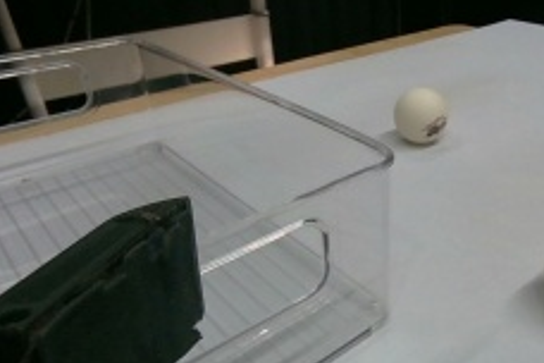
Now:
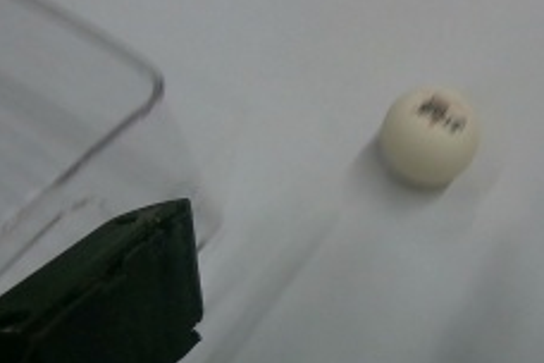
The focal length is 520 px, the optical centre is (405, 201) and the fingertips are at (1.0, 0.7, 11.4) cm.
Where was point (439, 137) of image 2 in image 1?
out of view
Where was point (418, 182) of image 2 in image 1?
out of view
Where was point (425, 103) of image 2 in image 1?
out of view
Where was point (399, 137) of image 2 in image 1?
out of view
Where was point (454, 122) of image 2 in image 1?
out of view
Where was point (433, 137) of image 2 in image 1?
out of view
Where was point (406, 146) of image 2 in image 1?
out of view
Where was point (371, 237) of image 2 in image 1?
[530, 356]
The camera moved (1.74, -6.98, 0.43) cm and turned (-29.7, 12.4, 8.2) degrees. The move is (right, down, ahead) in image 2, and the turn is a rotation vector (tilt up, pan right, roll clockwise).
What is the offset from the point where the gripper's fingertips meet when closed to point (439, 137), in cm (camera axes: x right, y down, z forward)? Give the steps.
Same point in image 1: out of view, so can't triangulate
Estimated depth ≈ 19.6 cm
Right of the camera = (x − centre x) × depth ÷ focal length = (439 − 405) × 19.6 ÷ 520 = 1.3 cm
Down from the camera = (y − centre y) × depth ÷ focal length = (137 − 201) × 19.6 ÷ 520 = -2.4 cm
From the fingertips = (right, down, depth) − fingertips = (1.3, -2.4, 19.6) − (1.0, 0.7, 11.4) = (0.3, -3.1, 8.2) cm
Between the fingers? no
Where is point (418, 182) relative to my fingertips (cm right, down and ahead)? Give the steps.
Same point in image 1: out of view, so can't triangulate
Estimated depth ≈ 21.1 cm
Right of the camera = (x − centre x) × depth ÷ focal length = (418 − 405) × 21.1 ÷ 520 = 0.5 cm
Down from the camera = (y − centre y) × depth ÷ focal length = (182 − 201) × 21.1 ÷ 520 = -0.8 cm
From the fingertips = (right, down, depth) − fingertips = (0.5, -0.8, 21.1) − (1.0, 0.7, 11.4) = (-0.5, -1.5, 9.7) cm
Between the fingers? no
